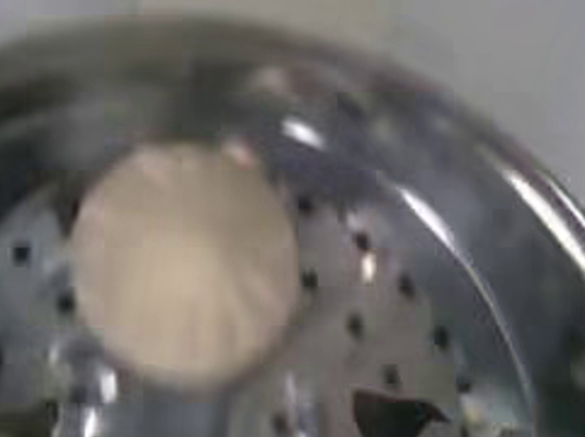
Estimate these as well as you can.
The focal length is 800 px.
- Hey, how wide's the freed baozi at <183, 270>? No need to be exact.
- 7 cm
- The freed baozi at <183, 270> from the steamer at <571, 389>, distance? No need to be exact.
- 13 cm
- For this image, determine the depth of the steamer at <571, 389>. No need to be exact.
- 25 cm
